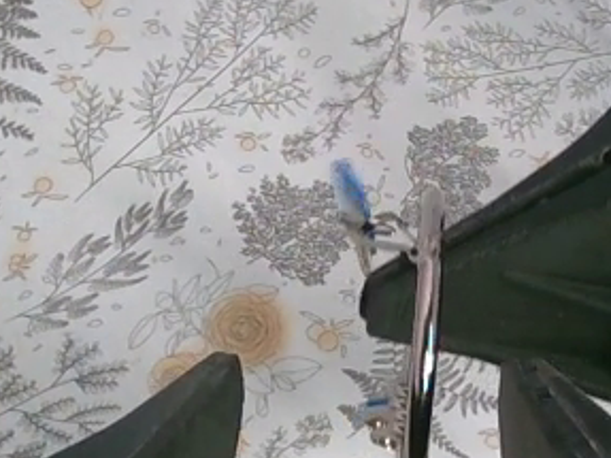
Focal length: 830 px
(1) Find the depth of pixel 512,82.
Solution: It's 47.3 centimetres away.
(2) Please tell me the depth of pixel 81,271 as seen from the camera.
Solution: Looks like 42.9 centimetres.
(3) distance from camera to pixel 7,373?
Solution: I'd estimate 41.3 centimetres.
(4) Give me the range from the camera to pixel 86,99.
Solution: 45.3 centimetres.
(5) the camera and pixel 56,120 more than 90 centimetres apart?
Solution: No
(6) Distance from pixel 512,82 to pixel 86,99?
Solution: Close to 23.5 centimetres.
